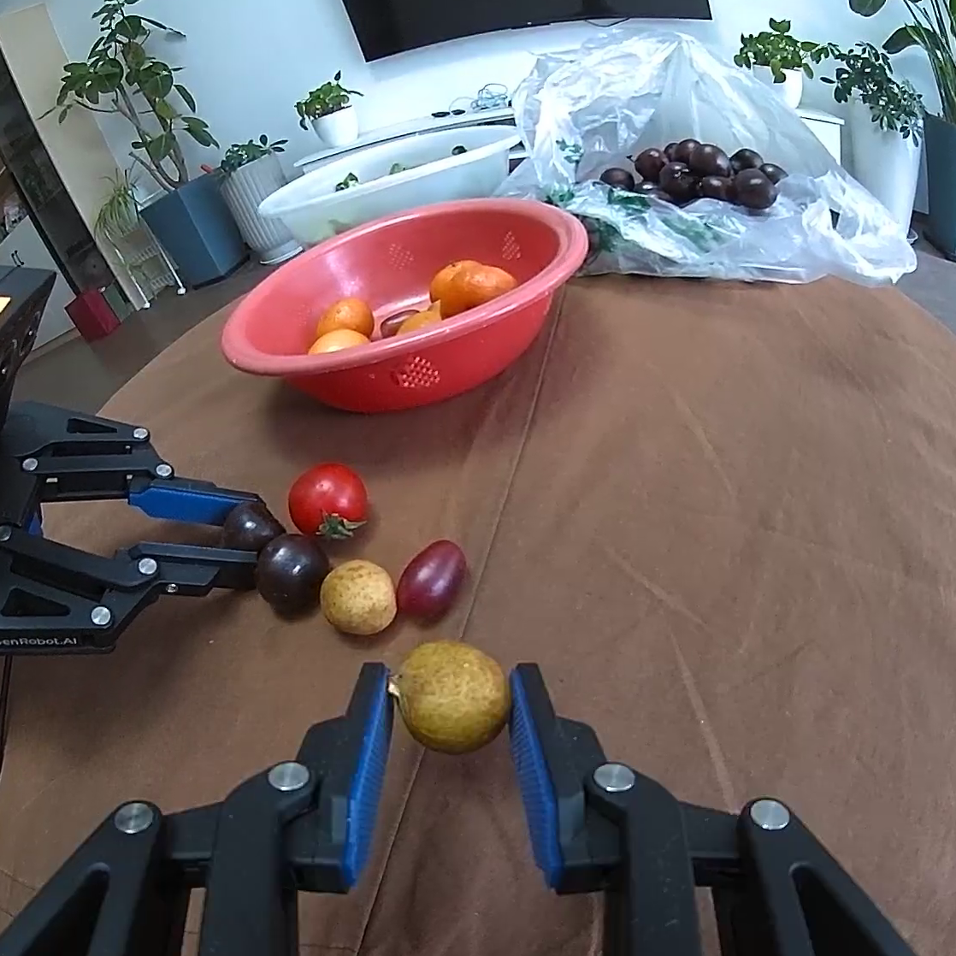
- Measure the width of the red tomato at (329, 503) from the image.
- It measures about 1.2 inches.
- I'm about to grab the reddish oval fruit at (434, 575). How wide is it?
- That'd be about 0.7 inches.
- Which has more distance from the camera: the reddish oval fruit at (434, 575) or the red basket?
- The red basket, I'd say.
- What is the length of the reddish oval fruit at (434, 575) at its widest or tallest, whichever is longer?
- Roughly 1.1 inches.
